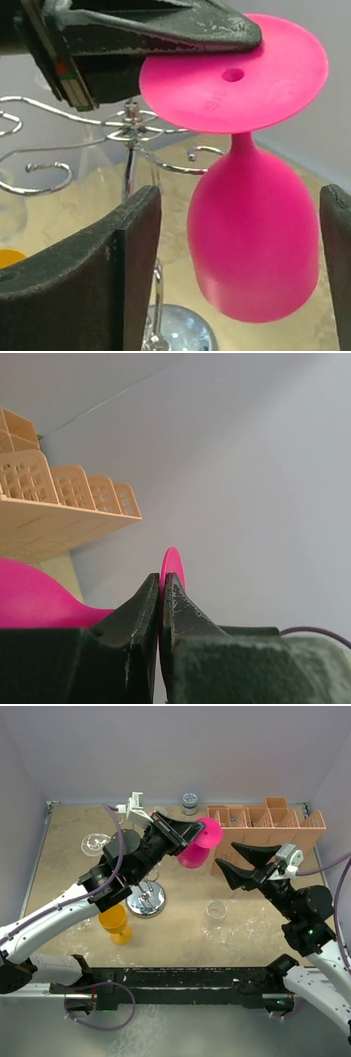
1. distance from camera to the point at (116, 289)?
Its depth is about 10.1 cm.
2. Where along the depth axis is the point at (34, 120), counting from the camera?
It's about 83.4 cm away.
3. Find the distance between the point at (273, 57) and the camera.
17.4 cm.
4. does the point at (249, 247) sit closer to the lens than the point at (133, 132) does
yes
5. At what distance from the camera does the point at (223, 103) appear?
I'd say 16.3 cm.
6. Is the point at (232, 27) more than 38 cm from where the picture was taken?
no
